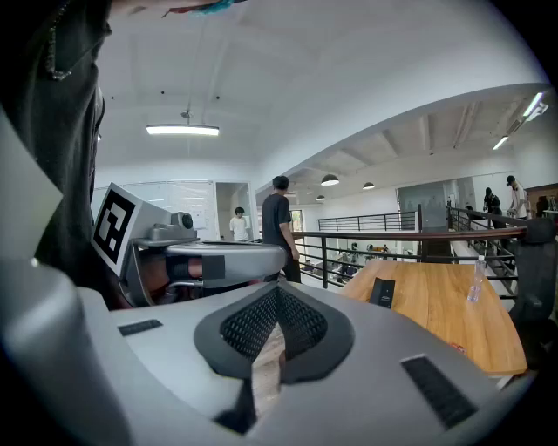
The metal railing @ (376, 235) and the point at (193, 137): which of them is farther from the lens? The point at (193, 137).
Which has the larger depth value, the point at (332, 187) or the point at (262, 179)? The point at (332, 187).
Say how much deeper the point at (387, 207) sits than the point at (288, 131). 3.09 m.
What depth does the camera see the point at (368, 276) at? 0.84 m.
From the camera, how far is the point at (192, 141)? 2.56 m.
